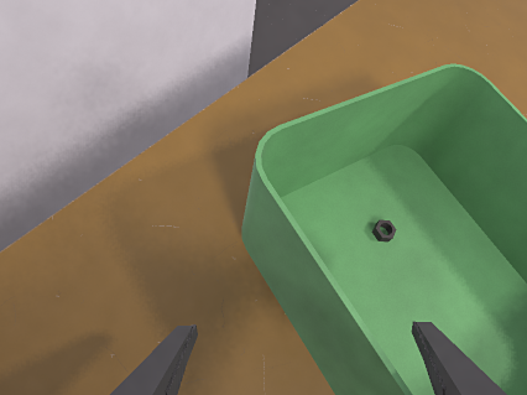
**Distance of the bin at <463, 270> from the gripper fingertips? Measure in m.**
0.143m

**which one closer to gripper, the nut at <387, 228> or pixel <318, 391>?**
pixel <318, 391>

**Report the distance pixel <22, 291> lies ahead of the fingertips along the gripper's heading. Measure in m.**
0.032m

**How far should you strafe to line up with pixel <22, 291>? Measure in m.**
0.139m left

